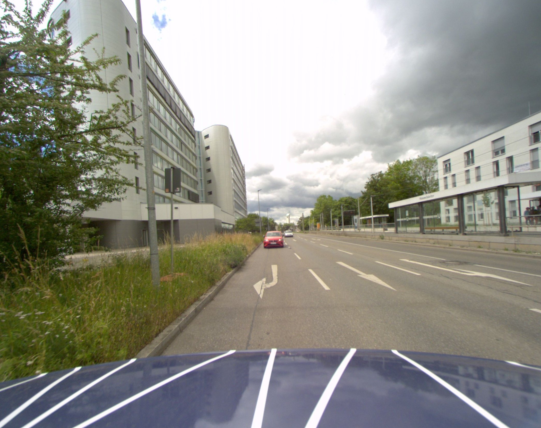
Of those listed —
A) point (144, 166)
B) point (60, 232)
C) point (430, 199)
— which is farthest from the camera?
point (430, 199)

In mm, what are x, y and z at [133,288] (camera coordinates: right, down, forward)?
(-2782, 1531, 4736)

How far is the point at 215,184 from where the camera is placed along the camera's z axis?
67.5 meters

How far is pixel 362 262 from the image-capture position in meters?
9.88

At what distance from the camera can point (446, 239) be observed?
14.1 meters

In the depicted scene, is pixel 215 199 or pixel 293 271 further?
pixel 215 199

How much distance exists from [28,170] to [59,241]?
161cm

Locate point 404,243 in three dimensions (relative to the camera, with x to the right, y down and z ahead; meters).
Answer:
(10.33, 2.30, 17.65)

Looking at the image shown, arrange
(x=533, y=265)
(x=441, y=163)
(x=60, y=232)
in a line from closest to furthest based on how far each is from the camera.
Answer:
(x=60, y=232) → (x=533, y=265) → (x=441, y=163)

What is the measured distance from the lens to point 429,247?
14059mm

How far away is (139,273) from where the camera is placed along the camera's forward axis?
20.9 feet

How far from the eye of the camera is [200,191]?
6965 cm

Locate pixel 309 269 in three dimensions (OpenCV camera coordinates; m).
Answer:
(1.50, 2.09, 8.67)

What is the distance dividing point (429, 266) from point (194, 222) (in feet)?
105

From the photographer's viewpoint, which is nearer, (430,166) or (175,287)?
(175,287)

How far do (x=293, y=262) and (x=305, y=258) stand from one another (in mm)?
1305

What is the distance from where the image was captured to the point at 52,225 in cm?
470

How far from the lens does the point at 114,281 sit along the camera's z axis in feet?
17.9

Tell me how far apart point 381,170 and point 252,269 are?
54.4 m

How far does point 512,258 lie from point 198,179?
6871 cm

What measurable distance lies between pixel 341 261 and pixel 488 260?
5.56 m

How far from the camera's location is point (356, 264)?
9.46m
